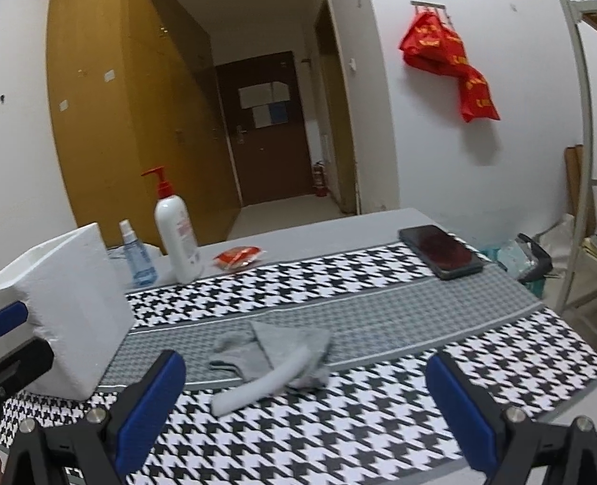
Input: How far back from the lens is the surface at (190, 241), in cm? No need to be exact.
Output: 47 cm
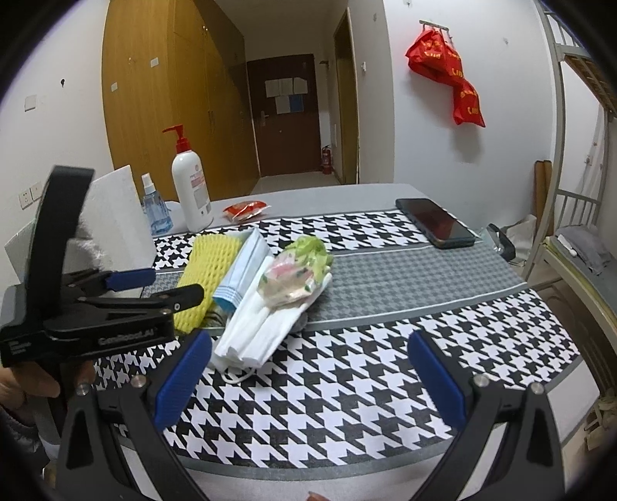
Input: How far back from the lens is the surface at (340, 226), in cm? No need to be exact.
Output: 36 cm
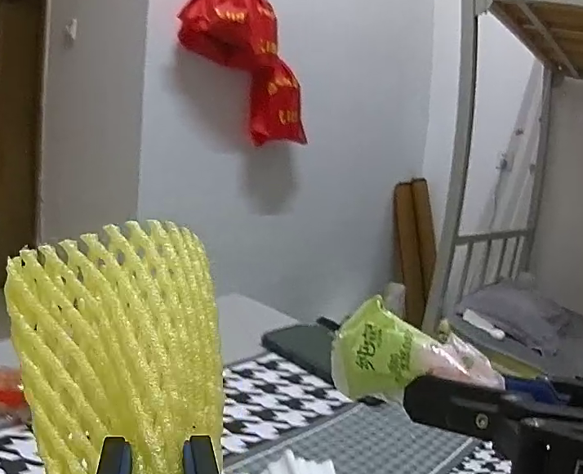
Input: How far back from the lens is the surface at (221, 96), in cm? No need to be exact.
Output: 152 cm
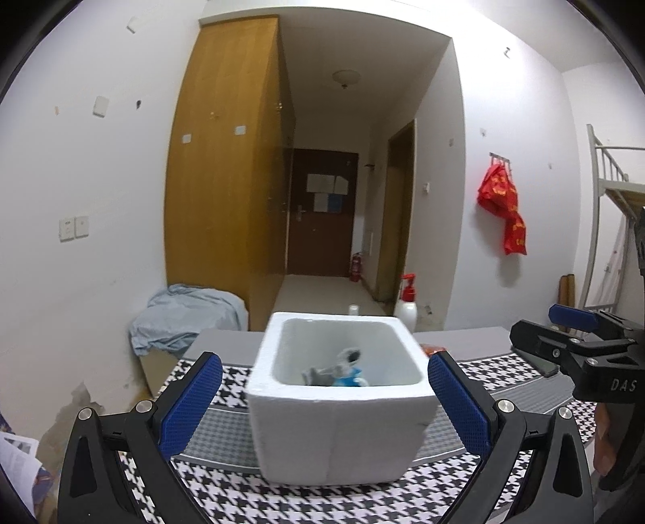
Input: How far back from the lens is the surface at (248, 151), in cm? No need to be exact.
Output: 124 cm
